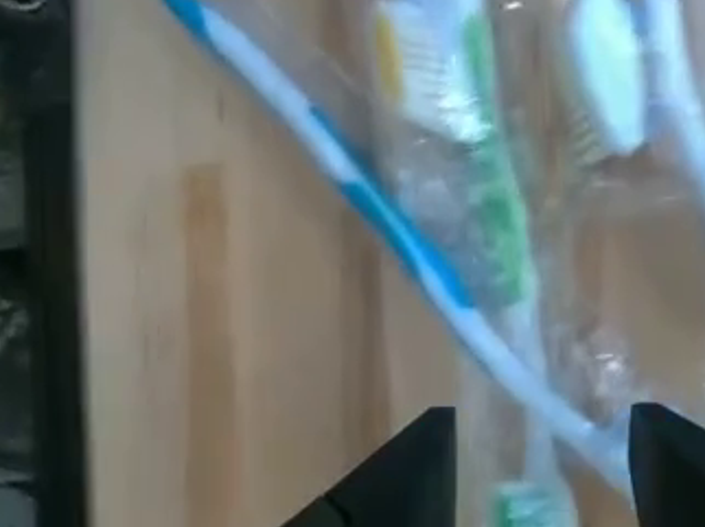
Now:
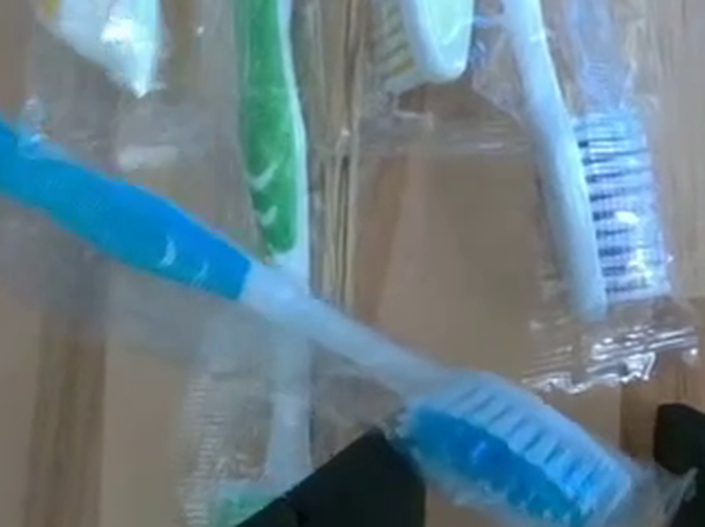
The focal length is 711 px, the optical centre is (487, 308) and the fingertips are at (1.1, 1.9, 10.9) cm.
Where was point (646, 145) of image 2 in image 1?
out of view
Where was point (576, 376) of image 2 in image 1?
out of view
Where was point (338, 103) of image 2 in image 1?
[544, 177]
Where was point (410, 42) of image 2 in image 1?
[594, 128]
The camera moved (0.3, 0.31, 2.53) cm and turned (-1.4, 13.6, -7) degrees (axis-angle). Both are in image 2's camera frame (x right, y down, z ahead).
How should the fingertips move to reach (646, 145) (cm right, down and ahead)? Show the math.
Match in image 1: out of view, so can't triangulate
Depth by eye: about 10.7 cm
Right of the camera = (x - centre x) * depth / focal length = (646 - 487) * 10.7 / 711 = 2.4 cm
Down from the camera = (y - centre y) * depth / focal length = (145 - 308) * 10.7 / 711 = -2.5 cm
From the fingertips = (right, down, depth) - fingertips = (2.4, -2.5, 10.7) - (1.1, 1.9, 10.9) = (1.3, -4.4, -0.2) cm
Is that point where the fingertips would close? no
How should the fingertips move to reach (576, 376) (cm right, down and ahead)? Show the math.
Match in image 1: out of view, so can't triangulate
Depth by eye: about 10.8 cm
Right of the camera = (x - centre x) * depth / focal length = (576 - 487) * 10.8 / 711 = 1.4 cm
Down from the camera = (y - centre y) * depth / focal length = (376 - 308) * 10.8 / 711 = 1.0 cm
From the fingertips = (right, down, depth) - fingertips = (1.4, 1.0, 10.8) - (1.1, 1.9, 10.9) = (0.3, -0.9, -0.1) cm
Is that point where the fingertips would close? yes
